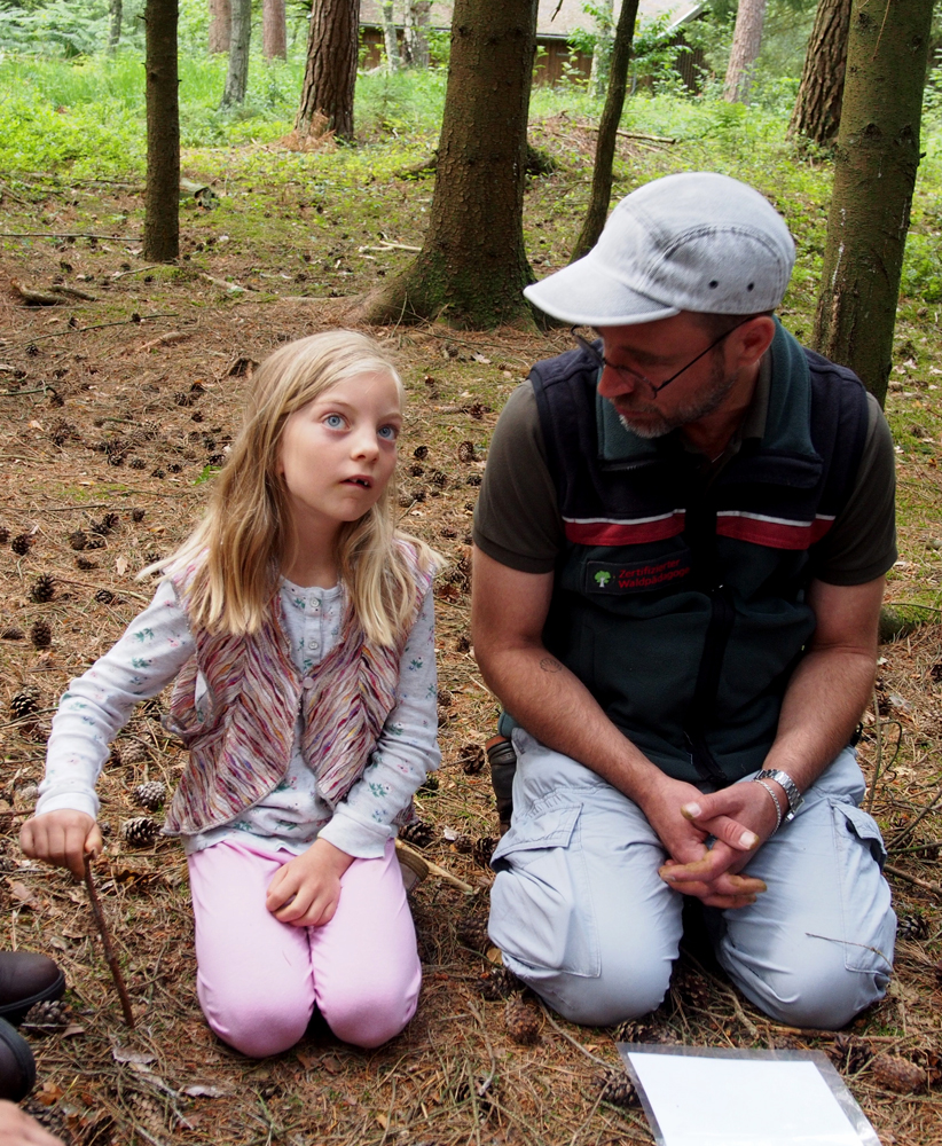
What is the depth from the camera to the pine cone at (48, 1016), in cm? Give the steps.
Edge pixels: (24, 1017), (71, 1017)
True size across the line of sight ≈ 9.5 cm
Size in the image = 71 − 24 = 47 px
Focal length ≈ 1020 px
Depth = focal length × true size ÷ size in the image = 1020 × 9.5 ÷ 47 = 206.2 cm
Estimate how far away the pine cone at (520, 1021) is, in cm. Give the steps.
Edge pixels: (520, 997), (520, 1044)
True size across the line of sight ≈ 9.7 cm
Size in the image = 1044 − 997 = 47 px
Depth = focal length × true size ÷ size in the image = 1020 × 9.7 ÷ 47 = 210.5 cm
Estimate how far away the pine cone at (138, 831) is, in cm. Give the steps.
Edge pixels: (120, 830), (160, 830)
True size across the line of sight ≈ 10.2 cm
Size in the image = 160 − 120 = 40 px
Depth = focal length × true size ÷ size in the image = 1020 × 10.2 ÷ 40 = 260.1 cm
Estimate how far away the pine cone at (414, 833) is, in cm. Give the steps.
Edge pixels: (402, 826), (434, 840)
True size across the line of sight ≈ 9.2 cm
Size in the image = √((434 − 402)² + (840 − 826)²) = 35 px
Depth = focal length × true size ÷ size in the image = 1020 × 9.2 ÷ 35 = 268.1 cm
